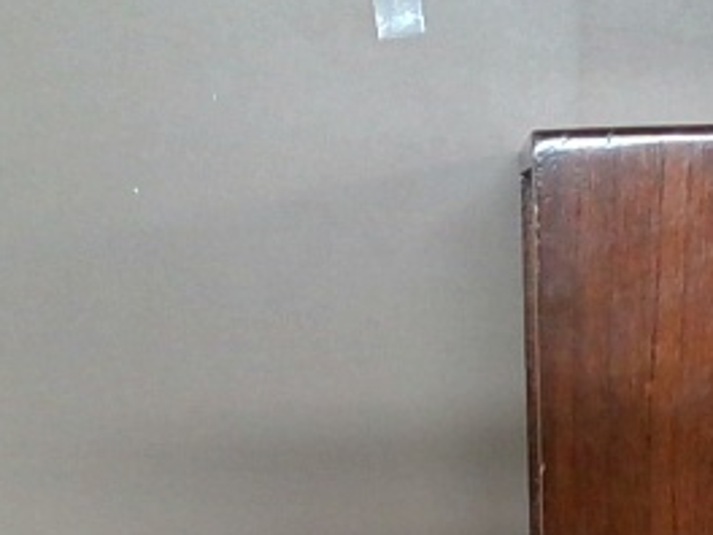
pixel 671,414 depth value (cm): 34.2
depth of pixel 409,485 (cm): 56.8
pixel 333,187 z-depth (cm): 56.3
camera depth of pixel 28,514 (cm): 59.6
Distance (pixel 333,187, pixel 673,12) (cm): 19.6
